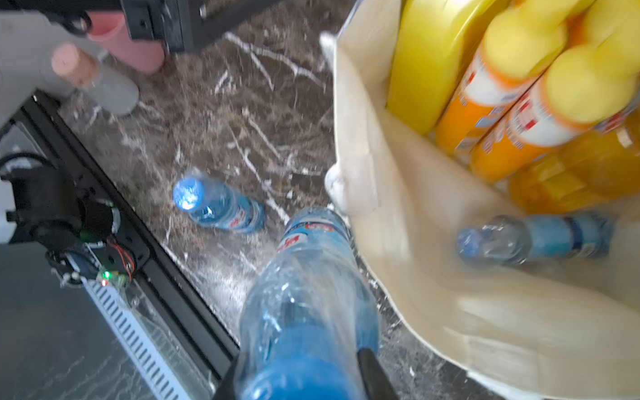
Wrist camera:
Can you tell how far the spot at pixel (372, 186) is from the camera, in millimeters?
228mm
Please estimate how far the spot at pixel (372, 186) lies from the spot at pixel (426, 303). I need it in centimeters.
9.8cm
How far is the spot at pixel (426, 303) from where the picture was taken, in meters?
0.246m
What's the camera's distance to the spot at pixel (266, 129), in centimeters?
47.0cm
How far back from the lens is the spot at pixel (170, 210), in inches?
18.4in
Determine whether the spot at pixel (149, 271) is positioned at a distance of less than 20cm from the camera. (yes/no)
no
